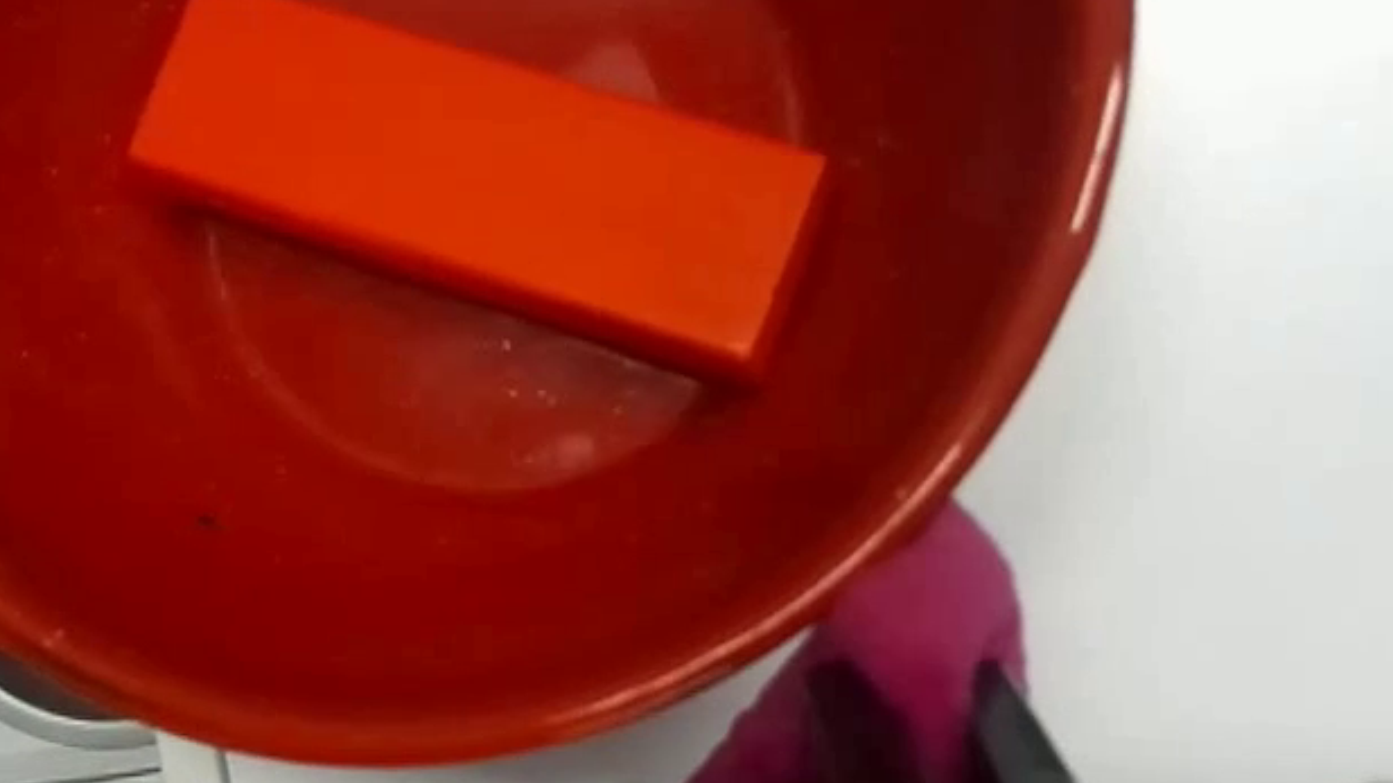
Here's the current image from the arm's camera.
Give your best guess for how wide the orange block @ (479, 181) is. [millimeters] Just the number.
30
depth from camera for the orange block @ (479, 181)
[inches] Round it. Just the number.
9
